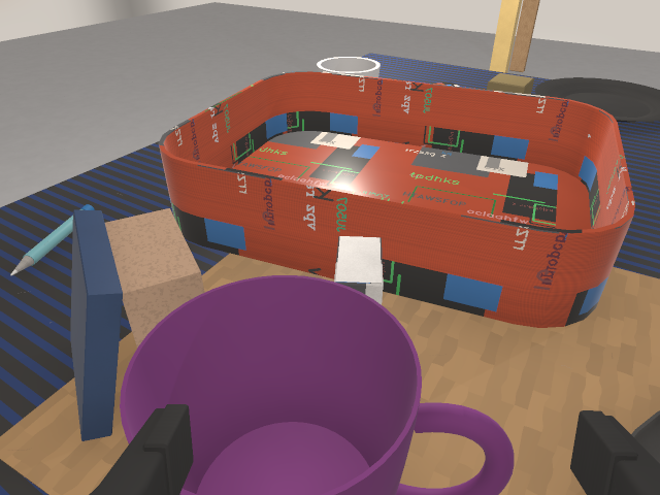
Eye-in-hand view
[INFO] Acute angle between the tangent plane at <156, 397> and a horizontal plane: 87°
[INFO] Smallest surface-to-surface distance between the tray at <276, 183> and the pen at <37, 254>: 73 mm
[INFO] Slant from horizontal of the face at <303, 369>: 84°
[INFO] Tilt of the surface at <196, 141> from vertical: 0°
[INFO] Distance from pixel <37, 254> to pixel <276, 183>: 196 mm
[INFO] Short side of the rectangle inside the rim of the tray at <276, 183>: 251 mm
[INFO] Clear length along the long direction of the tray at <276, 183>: 335 mm
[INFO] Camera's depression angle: 34°
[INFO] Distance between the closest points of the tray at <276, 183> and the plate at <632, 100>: 152 mm
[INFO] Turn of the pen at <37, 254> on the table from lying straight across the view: 79°
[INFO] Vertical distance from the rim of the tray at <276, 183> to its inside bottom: 69 mm
